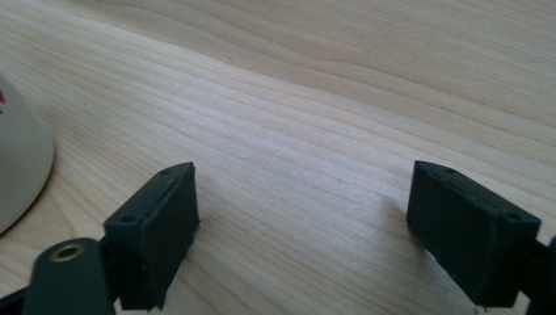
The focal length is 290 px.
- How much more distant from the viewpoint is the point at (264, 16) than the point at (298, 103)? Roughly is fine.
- 32 millimeters
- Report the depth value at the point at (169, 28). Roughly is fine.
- 159 millimeters
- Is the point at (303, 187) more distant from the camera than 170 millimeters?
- No
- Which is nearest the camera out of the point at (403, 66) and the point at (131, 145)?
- The point at (131, 145)
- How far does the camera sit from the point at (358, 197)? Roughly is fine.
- 110 millimeters
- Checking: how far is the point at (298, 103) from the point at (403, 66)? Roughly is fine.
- 60 millimeters
